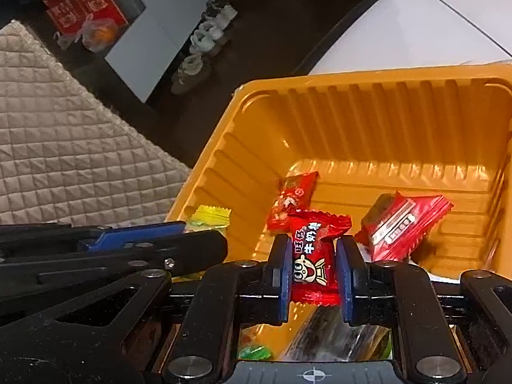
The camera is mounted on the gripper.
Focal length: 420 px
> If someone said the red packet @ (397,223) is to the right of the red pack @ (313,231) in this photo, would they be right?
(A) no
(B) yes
B
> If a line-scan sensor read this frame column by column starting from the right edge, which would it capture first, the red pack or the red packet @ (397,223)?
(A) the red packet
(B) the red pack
A
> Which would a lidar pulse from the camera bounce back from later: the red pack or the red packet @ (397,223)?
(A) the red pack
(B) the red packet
B
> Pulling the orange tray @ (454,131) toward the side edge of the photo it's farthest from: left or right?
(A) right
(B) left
B
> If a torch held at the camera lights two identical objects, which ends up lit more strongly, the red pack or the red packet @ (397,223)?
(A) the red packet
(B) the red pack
B
